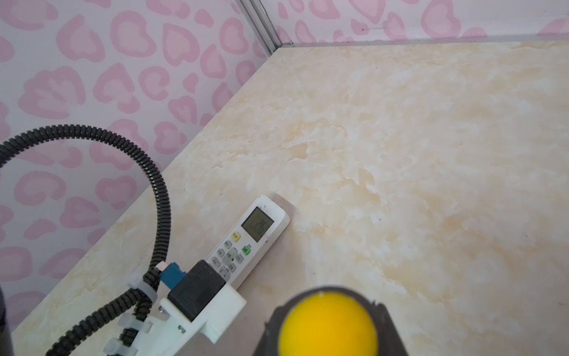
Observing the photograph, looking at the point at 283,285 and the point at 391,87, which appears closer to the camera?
the point at 283,285

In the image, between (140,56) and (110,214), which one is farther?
(110,214)

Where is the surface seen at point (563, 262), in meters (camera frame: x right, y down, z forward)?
(0.190, 0.054, 0.164)

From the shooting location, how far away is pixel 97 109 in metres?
0.538

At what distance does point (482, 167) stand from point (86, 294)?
20.38 inches

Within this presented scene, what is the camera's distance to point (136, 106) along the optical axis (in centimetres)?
57.1

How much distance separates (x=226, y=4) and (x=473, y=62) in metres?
0.515

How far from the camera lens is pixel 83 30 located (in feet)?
1.631

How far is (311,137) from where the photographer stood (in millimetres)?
381

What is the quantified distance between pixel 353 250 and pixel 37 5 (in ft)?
1.838

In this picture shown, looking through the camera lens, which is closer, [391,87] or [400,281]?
[400,281]

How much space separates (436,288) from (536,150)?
14.5 cm

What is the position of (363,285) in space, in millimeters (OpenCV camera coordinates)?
(68, 85, 232)

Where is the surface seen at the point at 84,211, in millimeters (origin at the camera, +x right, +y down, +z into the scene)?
(-355, 55, 569)

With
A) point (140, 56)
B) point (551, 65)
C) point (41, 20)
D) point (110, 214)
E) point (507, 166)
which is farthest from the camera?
point (110, 214)

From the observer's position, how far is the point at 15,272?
1.763ft

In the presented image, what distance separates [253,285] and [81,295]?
11.54 inches

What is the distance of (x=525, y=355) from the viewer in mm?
153

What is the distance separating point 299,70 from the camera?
51.0 cm

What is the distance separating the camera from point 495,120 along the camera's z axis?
0.808 ft

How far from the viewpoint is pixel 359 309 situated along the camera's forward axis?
6.7 cm

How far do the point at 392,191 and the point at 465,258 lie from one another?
0.086 m

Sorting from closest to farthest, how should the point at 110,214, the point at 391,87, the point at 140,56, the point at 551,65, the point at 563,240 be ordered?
1. the point at 563,240
2. the point at 551,65
3. the point at 391,87
4. the point at 140,56
5. the point at 110,214
